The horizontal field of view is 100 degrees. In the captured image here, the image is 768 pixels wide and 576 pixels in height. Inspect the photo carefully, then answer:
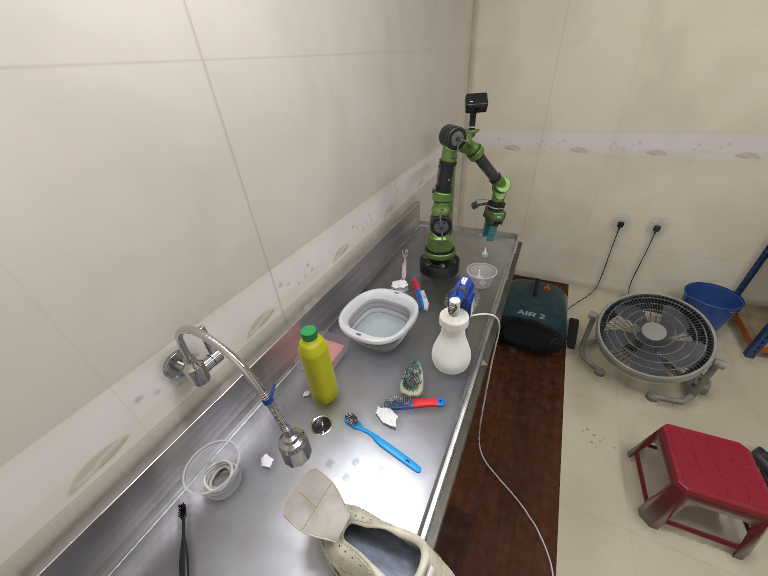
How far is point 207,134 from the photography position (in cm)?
62.7

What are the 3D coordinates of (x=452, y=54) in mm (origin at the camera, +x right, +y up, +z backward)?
(377, 1284, -1769)

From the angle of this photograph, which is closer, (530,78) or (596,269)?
(530,78)

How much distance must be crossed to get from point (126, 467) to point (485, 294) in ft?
3.687

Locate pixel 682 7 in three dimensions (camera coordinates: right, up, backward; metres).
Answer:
(1.461, 1.373, -1.574)

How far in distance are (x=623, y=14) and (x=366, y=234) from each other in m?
1.820

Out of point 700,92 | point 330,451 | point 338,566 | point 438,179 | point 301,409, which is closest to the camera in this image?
point 338,566

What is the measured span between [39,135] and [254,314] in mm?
507

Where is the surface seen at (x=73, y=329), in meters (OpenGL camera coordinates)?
(-0.483, -0.065, -0.500)

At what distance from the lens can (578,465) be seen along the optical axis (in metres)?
1.461

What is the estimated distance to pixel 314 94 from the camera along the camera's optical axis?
2.852ft

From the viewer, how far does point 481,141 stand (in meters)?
2.289

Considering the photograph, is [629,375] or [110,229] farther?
[629,375]

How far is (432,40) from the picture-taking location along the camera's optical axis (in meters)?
1.491

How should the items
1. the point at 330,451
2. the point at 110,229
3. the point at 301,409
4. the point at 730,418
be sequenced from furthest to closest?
1. the point at 730,418
2. the point at 301,409
3. the point at 330,451
4. the point at 110,229

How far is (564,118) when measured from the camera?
2.011 metres

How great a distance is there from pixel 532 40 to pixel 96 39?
220.2cm

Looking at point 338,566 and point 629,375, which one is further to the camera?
point 629,375

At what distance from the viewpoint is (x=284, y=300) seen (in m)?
0.932

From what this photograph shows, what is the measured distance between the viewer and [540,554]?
1.212 metres

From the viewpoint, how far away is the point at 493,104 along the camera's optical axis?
2.136m

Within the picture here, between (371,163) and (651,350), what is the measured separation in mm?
1691

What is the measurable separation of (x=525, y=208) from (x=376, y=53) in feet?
5.615
